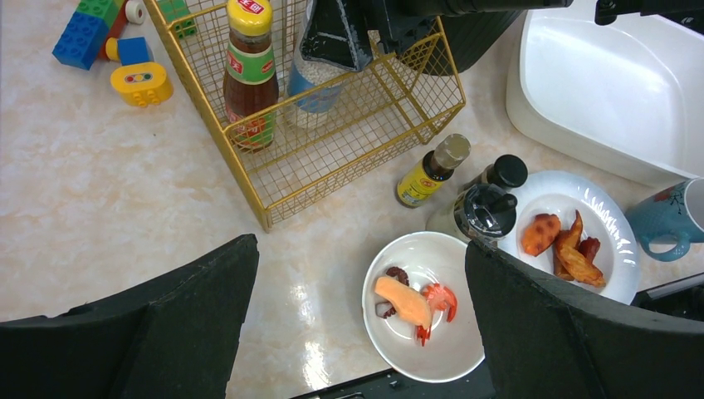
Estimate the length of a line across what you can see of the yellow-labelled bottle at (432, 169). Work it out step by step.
True size ≈ 3.3 cm
Endpoints: (422, 159), (444, 181)
Apparent size = sqrt((444 - 422)^2 + (181 - 159)^2) = 31 px
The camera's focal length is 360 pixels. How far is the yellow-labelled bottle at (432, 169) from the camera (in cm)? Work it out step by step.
Distance = focal length * true size / apparent size = 360 * 3.3 / 31 = 38.3 cm
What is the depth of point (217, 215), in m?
0.436
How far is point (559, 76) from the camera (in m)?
0.602
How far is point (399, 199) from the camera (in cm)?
48.6
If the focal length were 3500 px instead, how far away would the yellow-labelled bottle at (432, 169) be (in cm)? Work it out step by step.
Distance = focal length * true size / apparent size = 3500 * 3.3 / 31 = 372.6 cm
